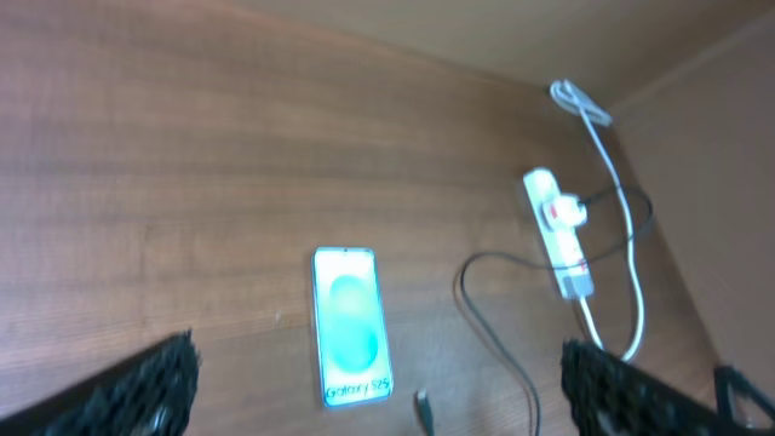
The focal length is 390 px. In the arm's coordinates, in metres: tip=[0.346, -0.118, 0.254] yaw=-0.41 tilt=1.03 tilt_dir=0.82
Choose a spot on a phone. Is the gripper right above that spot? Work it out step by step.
Phone: pixel (354, 351)
Spot straight below the gripper: (215, 400)
Gap right in the picture: about 0.115 m
Gap up in the picture: about 0.046 m
Picture right, in the arm's axes = (cos(yaw), sin(yaw)) = (cos(-0.41), sin(-0.41)) = (0.917, -0.399)
Picture up, in the arm's axes = (-sin(yaw), cos(yaw)) = (0.399, 0.917)
Move = gap right * picture right + gap up * picture up = 0.115 * (0.917, -0.399) + 0.046 * (0.399, 0.917) = (0.124, -0.004) m
New position = tip + move = (0.346, -0.118) + (0.124, -0.004) = (0.470, -0.122) m
Length of the move = sqrt(0.124^2 + (-0.004)^2) = 0.124 m
Lined up (within 0.02 m)? 0.124 >= 0.02, so no
